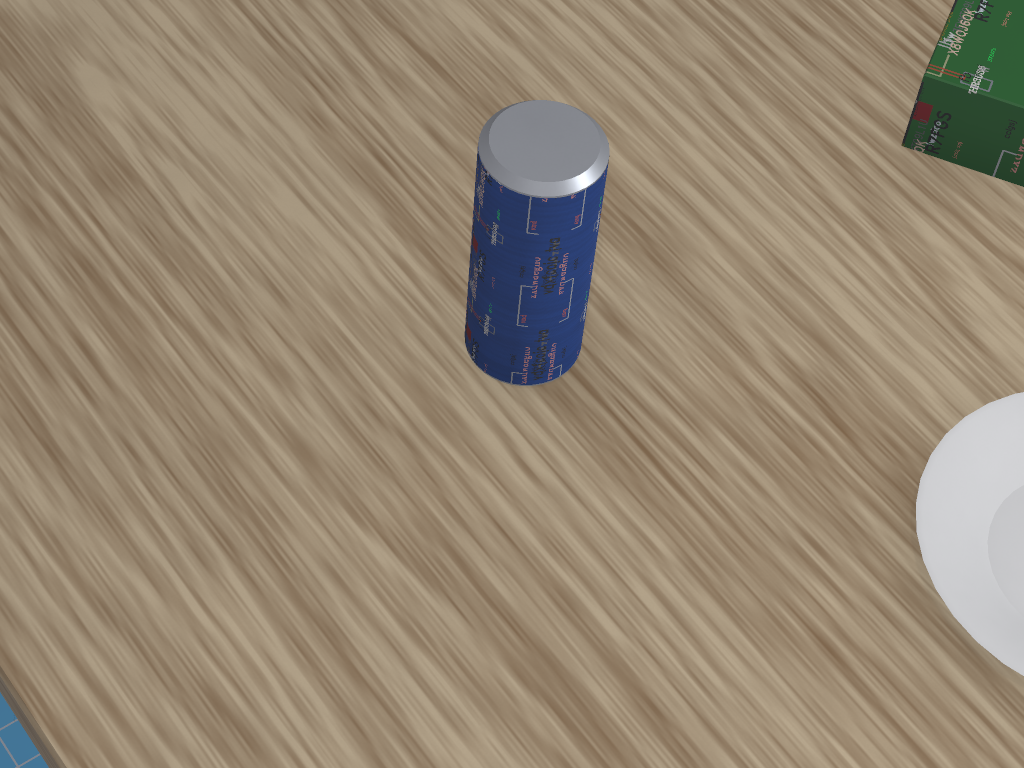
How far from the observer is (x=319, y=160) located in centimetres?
95.7

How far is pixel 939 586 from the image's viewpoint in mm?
810

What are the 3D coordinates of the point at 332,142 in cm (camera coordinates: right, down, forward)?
(-8.8, -11.8, 96.5)

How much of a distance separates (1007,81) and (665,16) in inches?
7.29

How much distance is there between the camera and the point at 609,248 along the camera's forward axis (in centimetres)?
93.5

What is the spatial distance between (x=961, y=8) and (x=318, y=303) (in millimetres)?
352

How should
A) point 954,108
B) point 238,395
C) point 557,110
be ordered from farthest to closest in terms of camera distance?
1. point 954,108
2. point 238,395
3. point 557,110

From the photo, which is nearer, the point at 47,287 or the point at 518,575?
the point at 518,575

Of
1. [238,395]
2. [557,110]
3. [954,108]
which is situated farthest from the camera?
[954,108]

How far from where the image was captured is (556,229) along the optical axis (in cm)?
79.5

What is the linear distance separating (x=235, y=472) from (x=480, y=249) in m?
0.143

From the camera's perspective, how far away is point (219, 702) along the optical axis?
78.2 cm

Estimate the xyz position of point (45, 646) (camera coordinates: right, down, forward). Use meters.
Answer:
(-0.187, 0.105, 0.792)

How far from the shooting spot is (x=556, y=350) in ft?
2.833

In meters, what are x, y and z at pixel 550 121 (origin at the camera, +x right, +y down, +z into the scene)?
(0.016, -0.106, 0.797)

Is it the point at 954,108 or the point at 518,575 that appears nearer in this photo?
the point at 518,575

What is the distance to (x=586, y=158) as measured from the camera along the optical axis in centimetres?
78.6

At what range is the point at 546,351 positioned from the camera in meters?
0.861

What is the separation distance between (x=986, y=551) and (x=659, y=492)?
14.1cm

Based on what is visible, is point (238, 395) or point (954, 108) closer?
point (238, 395)

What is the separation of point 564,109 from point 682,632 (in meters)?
0.220

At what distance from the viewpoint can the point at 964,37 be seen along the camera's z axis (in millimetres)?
964

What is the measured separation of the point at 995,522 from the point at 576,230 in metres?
0.225
